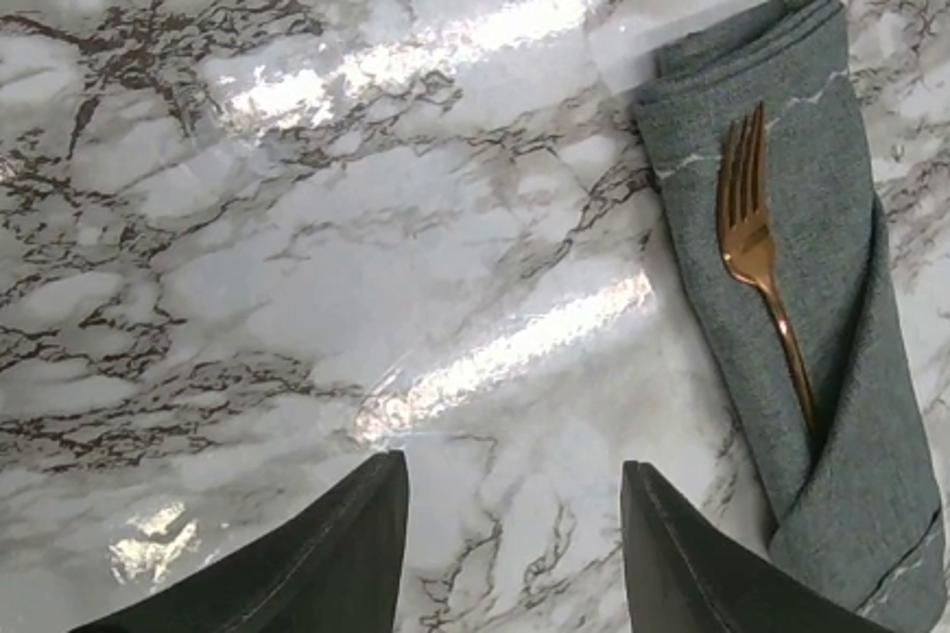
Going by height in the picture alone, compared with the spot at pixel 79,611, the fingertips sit higher.
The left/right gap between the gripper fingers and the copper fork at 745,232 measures 2.9 inches to the right.
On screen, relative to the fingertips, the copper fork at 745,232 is higher.
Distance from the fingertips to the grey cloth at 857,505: 8.6 inches.
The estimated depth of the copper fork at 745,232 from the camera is 11.4 inches.
